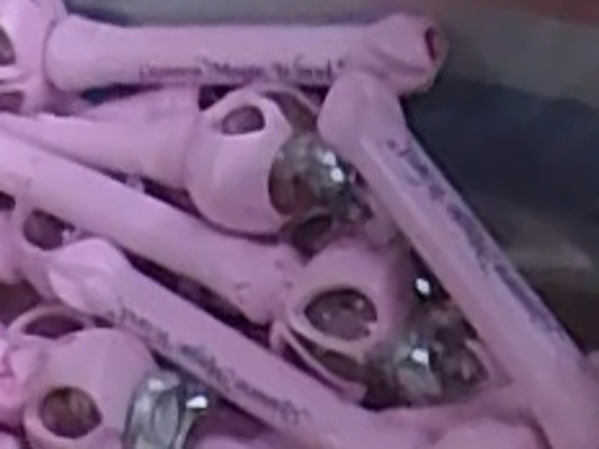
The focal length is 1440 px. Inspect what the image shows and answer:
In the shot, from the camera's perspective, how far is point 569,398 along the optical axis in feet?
2.518

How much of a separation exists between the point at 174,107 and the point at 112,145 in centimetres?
5.1

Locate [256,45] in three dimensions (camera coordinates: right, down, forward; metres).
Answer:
(-0.027, -0.111, 0.898)

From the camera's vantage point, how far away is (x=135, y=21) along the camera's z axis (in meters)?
0.947

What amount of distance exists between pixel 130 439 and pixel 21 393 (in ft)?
0.229

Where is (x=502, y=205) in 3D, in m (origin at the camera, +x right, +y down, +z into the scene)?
(0.127, -0.012, 0.936)

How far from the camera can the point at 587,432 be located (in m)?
0.755

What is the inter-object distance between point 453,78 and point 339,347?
181 mm

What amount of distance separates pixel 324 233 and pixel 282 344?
0.325 feet

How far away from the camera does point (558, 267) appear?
0.951m

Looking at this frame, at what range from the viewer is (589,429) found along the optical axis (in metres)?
0.754

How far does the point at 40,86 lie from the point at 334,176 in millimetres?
200

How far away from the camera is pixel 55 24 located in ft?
3.121

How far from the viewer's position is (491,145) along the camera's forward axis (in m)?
0.909

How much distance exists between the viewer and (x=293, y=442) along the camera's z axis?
852 mm

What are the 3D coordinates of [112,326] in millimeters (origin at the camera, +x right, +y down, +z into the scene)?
(-112, 61, 862)

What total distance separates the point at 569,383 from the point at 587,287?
188 mm

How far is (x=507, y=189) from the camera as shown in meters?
0.930
